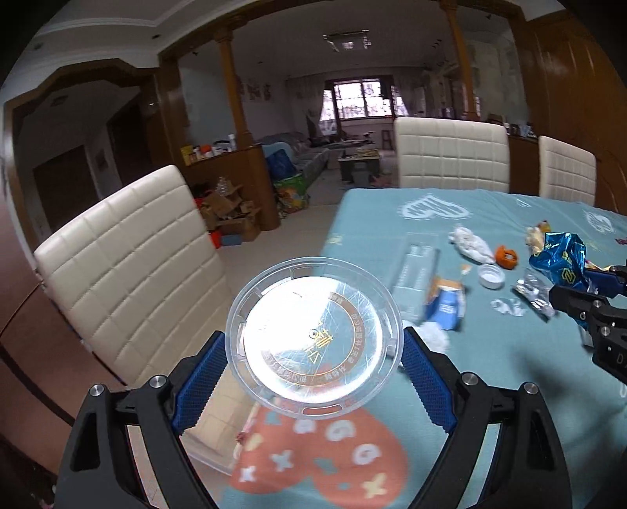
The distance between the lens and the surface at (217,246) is 2298 mm.
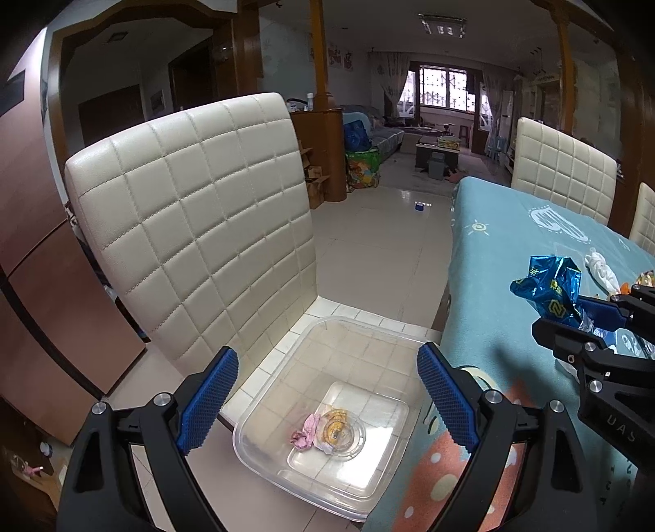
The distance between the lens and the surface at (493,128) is 3773 mm.
